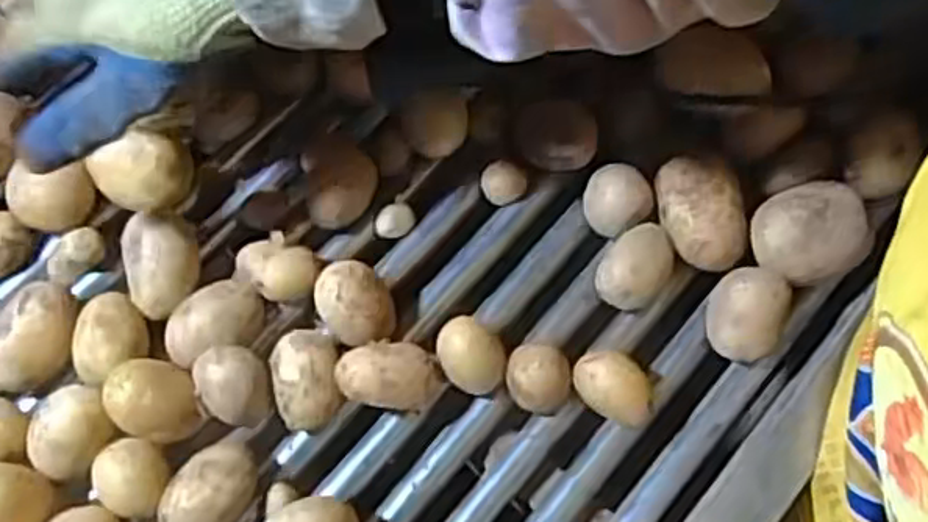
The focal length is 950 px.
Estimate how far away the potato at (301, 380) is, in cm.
49.6
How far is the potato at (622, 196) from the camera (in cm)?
53.0
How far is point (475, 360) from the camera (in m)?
0.482
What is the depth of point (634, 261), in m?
0.505
